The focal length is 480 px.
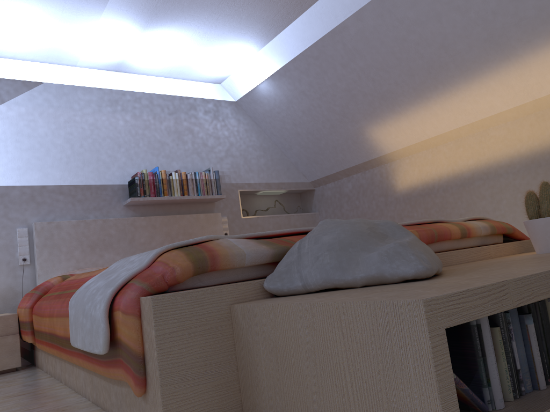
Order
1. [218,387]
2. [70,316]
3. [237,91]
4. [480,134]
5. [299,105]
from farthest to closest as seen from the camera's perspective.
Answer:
1. [237,91]
2. [299,105]
3. [480,134]
4. [70,316]
5. [218,387]

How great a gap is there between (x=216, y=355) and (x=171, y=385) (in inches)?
5.3

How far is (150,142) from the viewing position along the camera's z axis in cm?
448

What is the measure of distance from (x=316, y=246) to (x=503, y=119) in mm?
2842

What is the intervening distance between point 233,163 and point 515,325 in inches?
161

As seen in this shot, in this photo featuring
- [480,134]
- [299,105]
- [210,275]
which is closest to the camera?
[210,275]

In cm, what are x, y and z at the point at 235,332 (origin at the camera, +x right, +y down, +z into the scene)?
(-10, 34, 126)

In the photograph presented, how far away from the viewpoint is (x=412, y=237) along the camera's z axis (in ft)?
4.68

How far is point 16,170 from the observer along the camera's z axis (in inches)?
150

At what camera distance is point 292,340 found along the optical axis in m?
1.05

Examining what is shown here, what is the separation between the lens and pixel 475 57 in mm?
3358

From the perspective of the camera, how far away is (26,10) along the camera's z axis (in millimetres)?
3308

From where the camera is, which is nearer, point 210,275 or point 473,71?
point 210,275

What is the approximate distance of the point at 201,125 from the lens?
4819 millimetres

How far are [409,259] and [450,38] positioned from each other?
8.74 ft

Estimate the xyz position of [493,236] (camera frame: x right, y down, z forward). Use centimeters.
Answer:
(103, 14, 225)

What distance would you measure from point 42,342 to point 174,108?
2.84m

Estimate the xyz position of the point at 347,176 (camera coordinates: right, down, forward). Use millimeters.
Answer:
(770, -315, 5037)

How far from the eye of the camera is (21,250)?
3702 millimetres

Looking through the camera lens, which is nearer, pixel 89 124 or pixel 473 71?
pixel 473 71

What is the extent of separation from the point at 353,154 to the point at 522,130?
64.1 inches

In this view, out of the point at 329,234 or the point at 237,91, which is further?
the point at 237,91

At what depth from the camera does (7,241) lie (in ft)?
12.1
